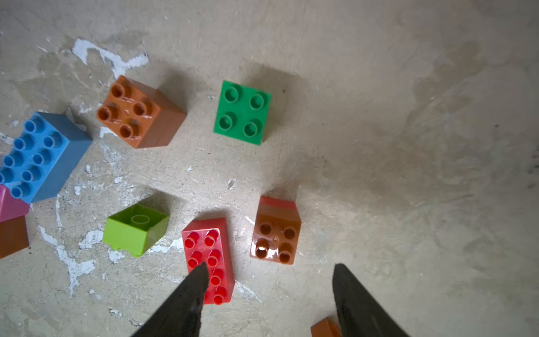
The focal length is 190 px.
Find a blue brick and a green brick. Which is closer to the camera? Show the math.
Blue brick: at (51, 145), depth ≈ 14.4 cm
Green brick: at (244, 103), depth ≈ 12.0 cm
Depths: 12.0 < 14.4
Closer to the camera: green brick
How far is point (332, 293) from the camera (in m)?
0.18
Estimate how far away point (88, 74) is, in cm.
15.6
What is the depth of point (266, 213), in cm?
13.3
